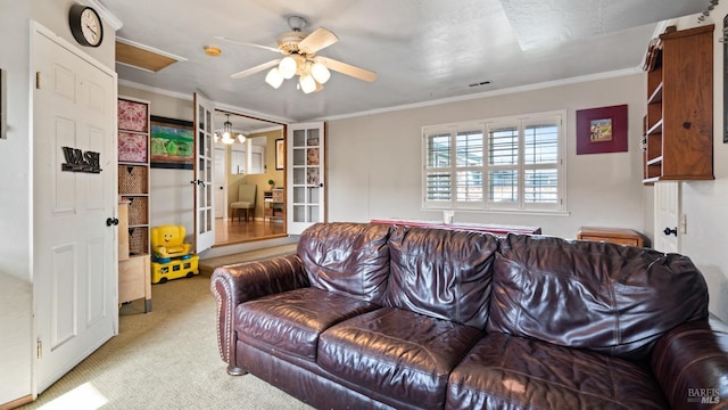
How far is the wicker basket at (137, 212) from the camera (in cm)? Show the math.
Edge pixels: (138, 196), (138, 225)
Physical size ~ 33.9 cm
Size in pixels = 225 - 196 = 29 px
Focal length ~ 330 px
Distance from the camera = focal length * physical size / size in pixels = 330 * 33.9 / 29 = 385.8 cm
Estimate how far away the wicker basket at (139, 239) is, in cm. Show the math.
Edge pixels: (139, 226), (139, 254)
Physical size ~ 32.8 cm
Size in pixels = 254 - 226 = 28 px
Distance from the camera = focal length * physical size / size in pixels = 330 * 32.8 / 28 = 386.6 cm
